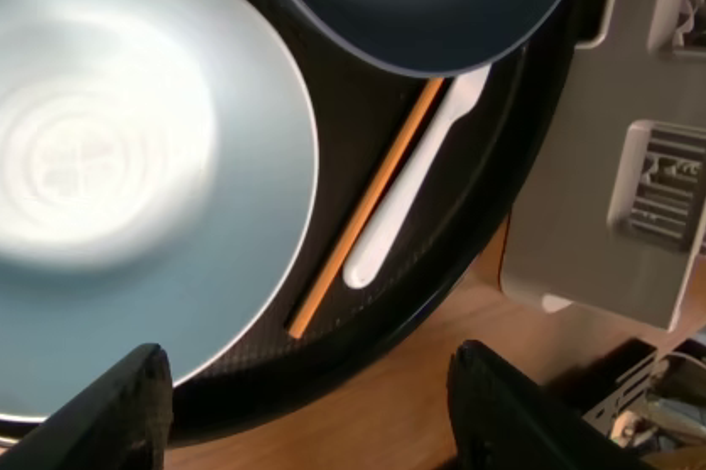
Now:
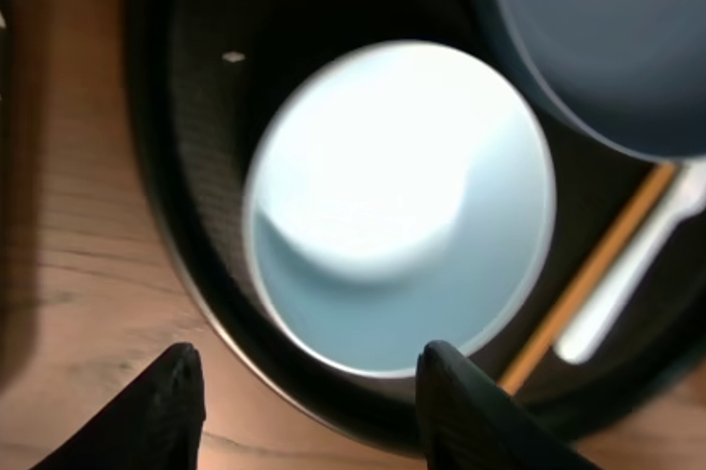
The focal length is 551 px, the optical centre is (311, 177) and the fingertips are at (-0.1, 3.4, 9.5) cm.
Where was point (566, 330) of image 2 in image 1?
[353, 256]
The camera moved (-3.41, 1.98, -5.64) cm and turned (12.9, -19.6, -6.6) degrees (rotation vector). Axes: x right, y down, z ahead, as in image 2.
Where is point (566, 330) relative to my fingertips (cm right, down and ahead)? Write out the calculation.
Match in image 1: (353, 256)
Lens distortion: small
With the camera's turn undone = (353, 256) rotated by (-12.9, 19.6, 6.6) degrees = (547, 421)
Disparity in y = 421 - 330 = 91 px
Pixels from centre = 421 - 177 = 244 px
Depth = (focal length * move down - pixels from centre * move ahead) / disparity = (551 * 1.98 - 244 * (-5.64)) / 91 = (1090.98 - (-1376.16)) / 91 = 2467.14 / 91 = 27.1 cm
Right of the camera: about 12.7 cm
Down from the camera: about 7.6 cm
From the fingertips = (right, down, depth) - fingertips = (12.7, 7.6, 27.1) - (-0.1, 3.4, 9.5) = (12.8, 4.2, 17.6) cm
Would the fingertips close on that exact spot? no
